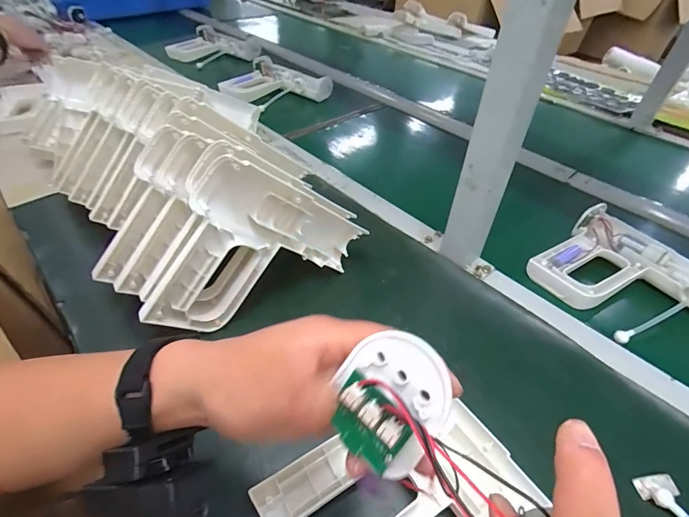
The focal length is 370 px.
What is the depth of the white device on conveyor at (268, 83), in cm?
90.3
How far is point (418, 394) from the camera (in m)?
0.154
